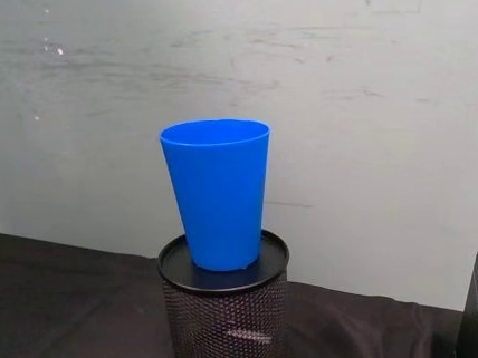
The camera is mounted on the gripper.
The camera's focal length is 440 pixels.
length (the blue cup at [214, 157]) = 3.7 inches.
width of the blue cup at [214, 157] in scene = 1.9 inches.
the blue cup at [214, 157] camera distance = 8.7 inches.
